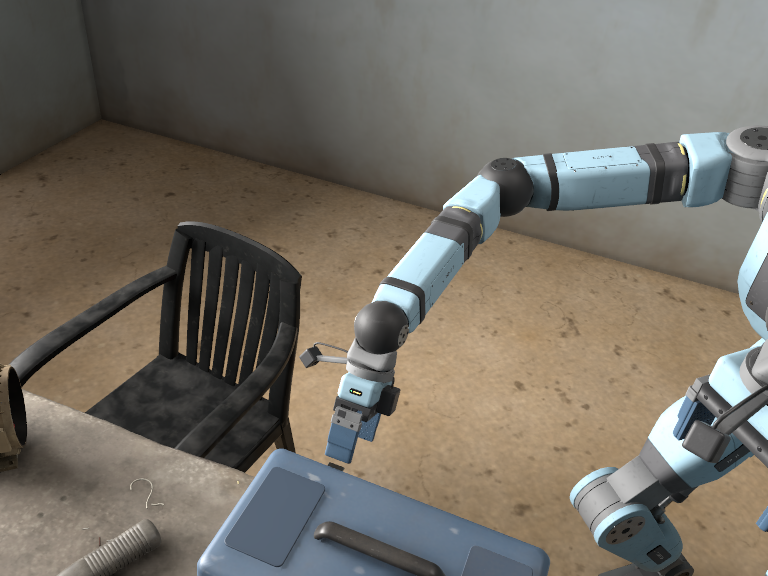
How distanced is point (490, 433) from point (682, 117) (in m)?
1.423

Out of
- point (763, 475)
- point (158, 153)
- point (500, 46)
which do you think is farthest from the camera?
point (158, 153)

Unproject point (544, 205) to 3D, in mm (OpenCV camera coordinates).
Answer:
(281, -145, 1238)

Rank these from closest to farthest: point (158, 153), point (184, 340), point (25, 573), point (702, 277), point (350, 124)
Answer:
1. point (25, 573)
2. point (184, 340)
3. point (702, 277)
4. point (350, 124)
5. point (158, 153)

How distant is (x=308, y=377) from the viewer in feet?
7.852

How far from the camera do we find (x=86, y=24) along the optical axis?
3467mm

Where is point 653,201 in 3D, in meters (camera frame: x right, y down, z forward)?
(0.461, -0.148, 1.207)

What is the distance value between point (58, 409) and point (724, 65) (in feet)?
7.941

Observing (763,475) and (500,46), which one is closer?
(763,475)

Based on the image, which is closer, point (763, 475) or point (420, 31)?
point (763, 475)

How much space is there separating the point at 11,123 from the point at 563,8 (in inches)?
96.91

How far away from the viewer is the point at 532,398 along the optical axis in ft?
7.876

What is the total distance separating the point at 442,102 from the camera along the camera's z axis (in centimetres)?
299.9

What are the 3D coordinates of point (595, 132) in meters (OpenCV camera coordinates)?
(0.847, -0.623, 2.827)

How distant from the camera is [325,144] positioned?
3.336 metres

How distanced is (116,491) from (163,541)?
0.409 ft

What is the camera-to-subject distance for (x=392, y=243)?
307.0 cm

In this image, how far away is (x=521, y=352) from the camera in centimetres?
258.0

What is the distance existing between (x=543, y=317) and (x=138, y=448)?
6.191 ft

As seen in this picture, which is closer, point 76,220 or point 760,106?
point 760,106

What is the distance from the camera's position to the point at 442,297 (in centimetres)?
279.9

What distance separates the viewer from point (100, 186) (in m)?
3.244

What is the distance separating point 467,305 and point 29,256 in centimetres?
174.1
